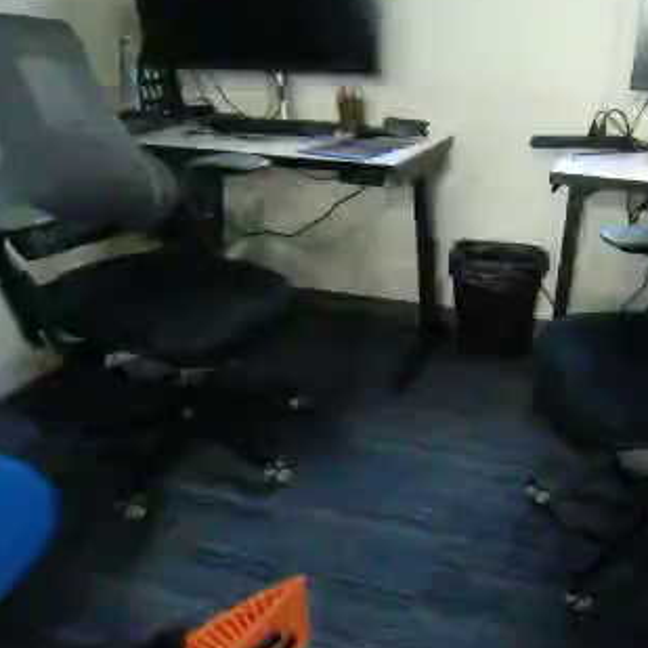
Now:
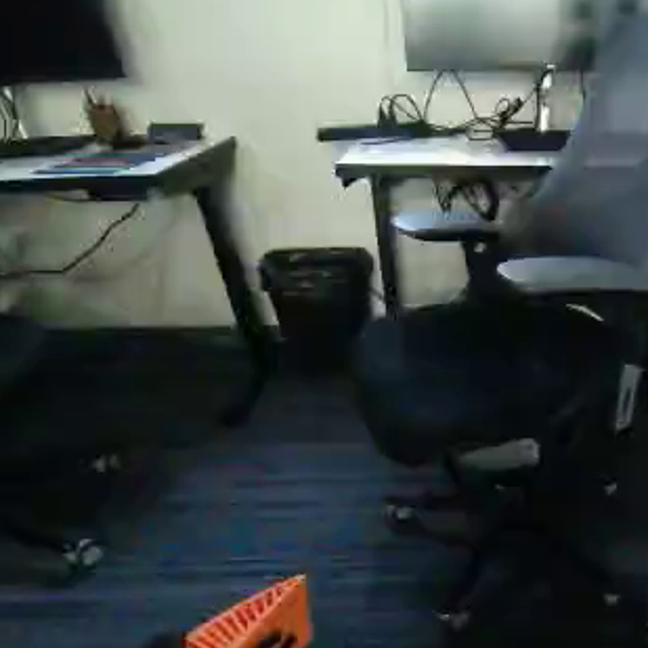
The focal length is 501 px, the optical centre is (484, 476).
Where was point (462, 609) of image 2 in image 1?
[586, 594]
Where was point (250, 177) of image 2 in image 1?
[459, 173]
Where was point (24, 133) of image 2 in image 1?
[284, 114]
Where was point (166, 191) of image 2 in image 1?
[395, 180]
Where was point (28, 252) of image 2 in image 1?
[267, 215]
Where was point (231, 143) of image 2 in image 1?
[449, 142]
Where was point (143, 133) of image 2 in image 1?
[379, 125]
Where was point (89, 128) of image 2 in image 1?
[336, 117]
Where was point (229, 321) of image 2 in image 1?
[412, 298]
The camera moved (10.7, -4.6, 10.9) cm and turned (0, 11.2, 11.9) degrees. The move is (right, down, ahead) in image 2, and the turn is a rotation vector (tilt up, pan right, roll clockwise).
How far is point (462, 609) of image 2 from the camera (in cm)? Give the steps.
In image 1: (586, 594)
Lens distortion: small
Corrected for the turn = (586, 594) rotated by (0, -11.2, -11.9) degrees = (509, 578)
Parallax in x = 509 - 462 = 47 px
Pixels from centre = 509 - 484 = 25 px
Depth = (focal length * move right - pixels from centre * move ahead) / parallax = (501 * 10.7 - 25 * 10.9) / 47 = (5360.7 - 272.5) / 47 = 5088.2 / 47 = 108.3 cm
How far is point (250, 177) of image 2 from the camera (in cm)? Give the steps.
In image 1: (459, 173)
Lens distortion: small
Corrected for the turn = (459, 173) rotated by (0, -11.2, -11.9) degrees = (294, 183)
Parallax in x = 294 - 250 = 44 px
Pixels from centre = 294 - 484 = -190 px
Depth = (focal length * move right - pixels from centre * move ahead) / parallax = (501 * 10.7 - (-190) * 10.9) / 44 = (5360.7 - (-2071)) / 44 = 7431.7 / 44 = 168.9 cm
